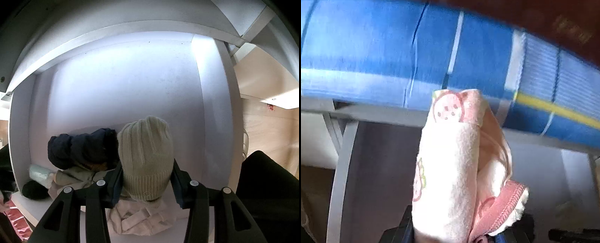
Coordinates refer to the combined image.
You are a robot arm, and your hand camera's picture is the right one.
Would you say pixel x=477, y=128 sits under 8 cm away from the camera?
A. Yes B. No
B. No
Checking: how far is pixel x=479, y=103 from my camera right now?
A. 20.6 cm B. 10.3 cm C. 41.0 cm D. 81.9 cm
B. 10.3 cm
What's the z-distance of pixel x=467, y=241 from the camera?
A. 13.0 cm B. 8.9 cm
B. 8.9 cm
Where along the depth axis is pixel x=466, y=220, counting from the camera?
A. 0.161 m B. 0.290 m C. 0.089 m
C. 0.089 m
